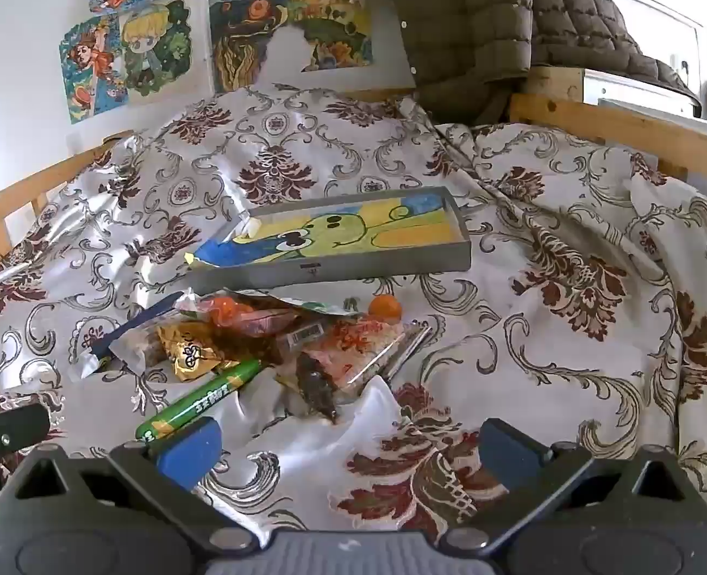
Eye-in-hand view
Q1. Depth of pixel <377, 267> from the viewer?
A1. 0.456 m.

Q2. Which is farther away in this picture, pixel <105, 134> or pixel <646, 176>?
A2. Pixel <105, 134>.

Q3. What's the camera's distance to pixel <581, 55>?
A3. 0.707 m.

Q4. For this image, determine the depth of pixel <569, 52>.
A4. 0.717 m.

